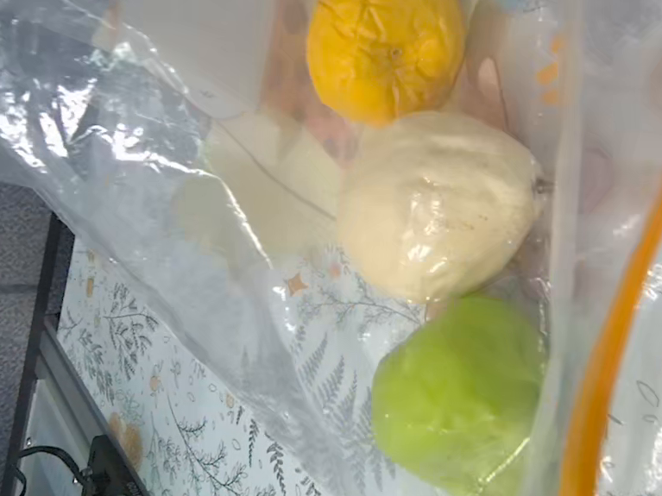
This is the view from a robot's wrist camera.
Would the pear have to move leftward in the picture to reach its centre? Yes.
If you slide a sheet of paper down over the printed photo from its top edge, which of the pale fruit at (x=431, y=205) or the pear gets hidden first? The pale fruit.
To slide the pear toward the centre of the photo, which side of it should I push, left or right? Right.
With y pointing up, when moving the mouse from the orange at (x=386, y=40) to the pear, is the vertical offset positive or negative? Negative.
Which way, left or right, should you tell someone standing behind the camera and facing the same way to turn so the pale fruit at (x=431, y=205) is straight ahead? Right.
